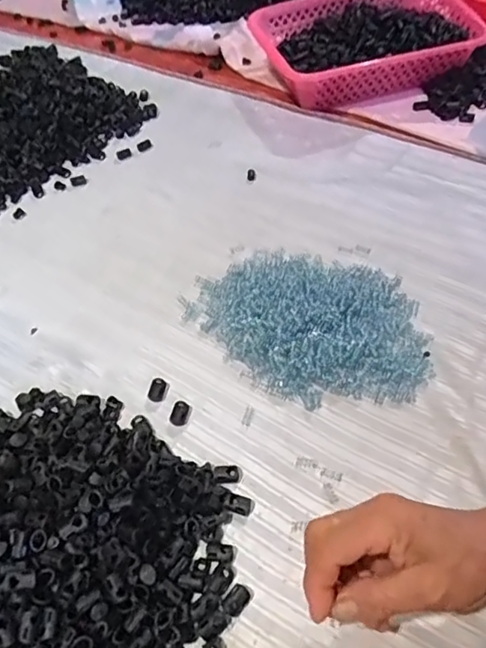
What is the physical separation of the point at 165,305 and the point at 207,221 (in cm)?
12.8

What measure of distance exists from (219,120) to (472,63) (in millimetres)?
376

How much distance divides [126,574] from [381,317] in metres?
0.314

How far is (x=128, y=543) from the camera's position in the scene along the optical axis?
1.290ft

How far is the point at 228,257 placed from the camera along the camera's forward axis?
594 mm

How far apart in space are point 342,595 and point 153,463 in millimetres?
174

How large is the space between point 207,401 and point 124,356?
97mm

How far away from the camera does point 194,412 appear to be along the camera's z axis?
0.482 m

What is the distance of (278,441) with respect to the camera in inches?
18.14

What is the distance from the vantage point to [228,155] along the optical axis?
2.310ft

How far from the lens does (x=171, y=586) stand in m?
0.385

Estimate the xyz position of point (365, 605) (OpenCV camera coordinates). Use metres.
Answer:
(0.069, 0.159, 0.310)

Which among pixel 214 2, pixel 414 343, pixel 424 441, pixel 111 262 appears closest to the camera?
pixel 424 441

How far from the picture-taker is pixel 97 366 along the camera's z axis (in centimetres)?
51.6

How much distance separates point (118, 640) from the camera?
36.2cm

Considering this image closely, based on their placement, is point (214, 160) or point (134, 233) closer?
point (134, 233)

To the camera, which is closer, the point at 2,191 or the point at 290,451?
the point at 290,451

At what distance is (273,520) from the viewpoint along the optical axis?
1.388ft

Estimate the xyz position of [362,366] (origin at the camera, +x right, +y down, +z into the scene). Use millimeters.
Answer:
(108, 38, 491)

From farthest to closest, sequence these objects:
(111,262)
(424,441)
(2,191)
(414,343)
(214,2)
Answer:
(214,2) → (2,191) → (111,262) → (414,343) → (424,441)

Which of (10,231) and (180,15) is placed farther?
(180,15)

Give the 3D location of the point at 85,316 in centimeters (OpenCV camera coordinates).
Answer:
(-16.2, -0.8, 55.7)

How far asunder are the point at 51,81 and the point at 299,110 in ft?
1.195
